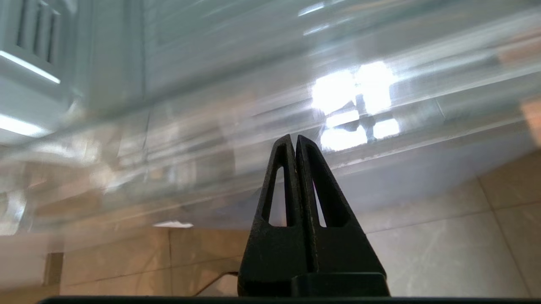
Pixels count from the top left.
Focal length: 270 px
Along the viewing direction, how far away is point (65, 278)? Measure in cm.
128cm, roughly.
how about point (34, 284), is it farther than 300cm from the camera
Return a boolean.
False
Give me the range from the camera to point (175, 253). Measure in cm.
Depth: 115cm.
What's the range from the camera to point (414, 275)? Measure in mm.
Roughly 934mm.
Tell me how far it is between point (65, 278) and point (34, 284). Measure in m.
0.11m or so.
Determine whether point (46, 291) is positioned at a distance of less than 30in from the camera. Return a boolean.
False
